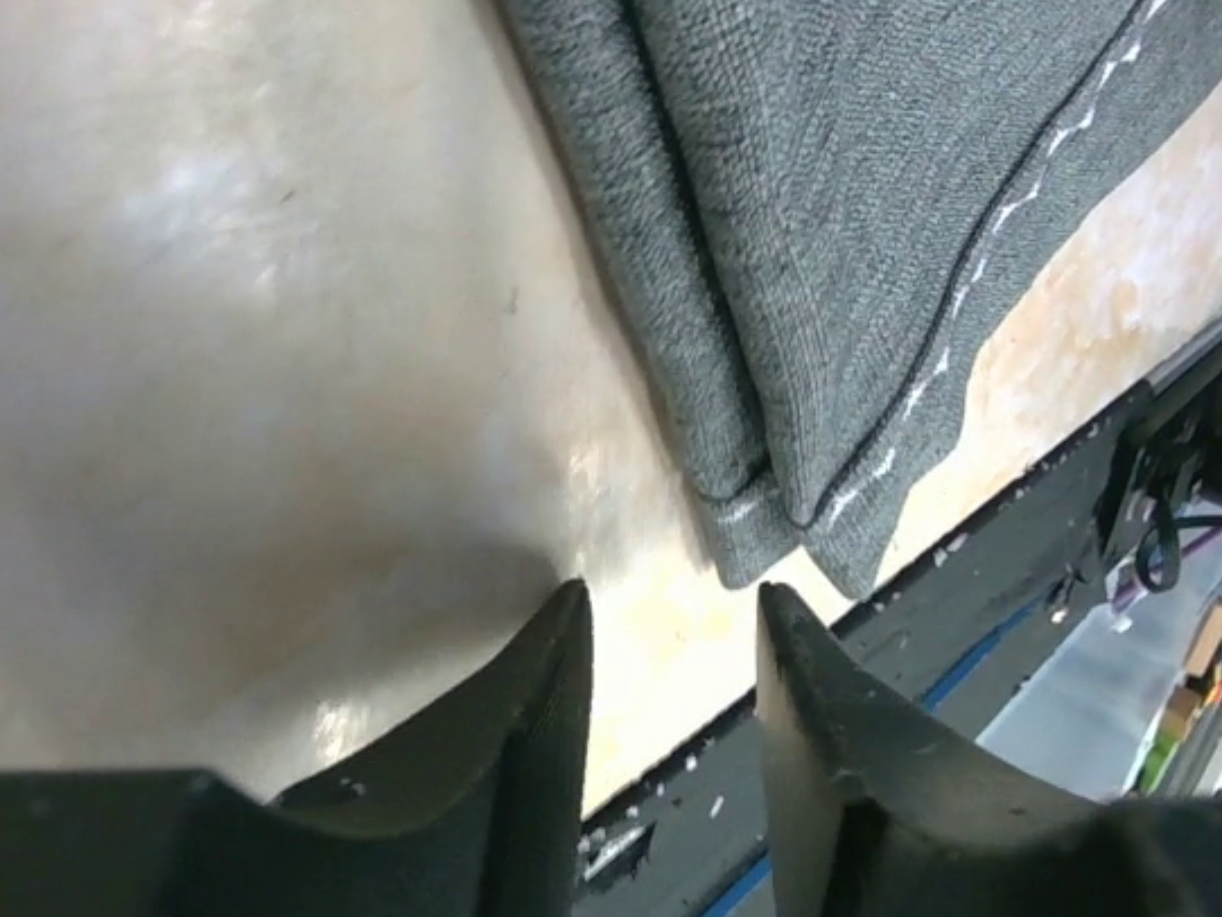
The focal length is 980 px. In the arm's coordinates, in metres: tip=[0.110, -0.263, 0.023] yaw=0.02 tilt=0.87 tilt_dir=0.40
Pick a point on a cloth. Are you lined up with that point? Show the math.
Cloth: pixel (854, 114)
Where the gripper would land if it went straight down: (612, 569)
Error right in the image ≈ 0.044 m
Error up in the image ≈ 0.065 m
Image right, in the arm's axes = (cos(yaw), sin(yaw)) = (cos(0.02), sin(0.02)) = (1.000, 0.020)
Image up, in the arm's axes = (-sin(yaw), cos(yaw)) = (-0.020, 1.000)
Move = error right × image right + error up × image up = 0.044 × (1.000, 0.020) + 0.065 × (-0.020, 1.000) = (0.043, 0.066) m
Target = tip + move = (0.110, -0.263) + (0.043, 0.066) = (0.153, -0.197) m
Distance to move = √(0.043² + 0.066²) = 0.079 m
Lined up (within 0.02 m)? 0.079 ≥ 0.02, so no
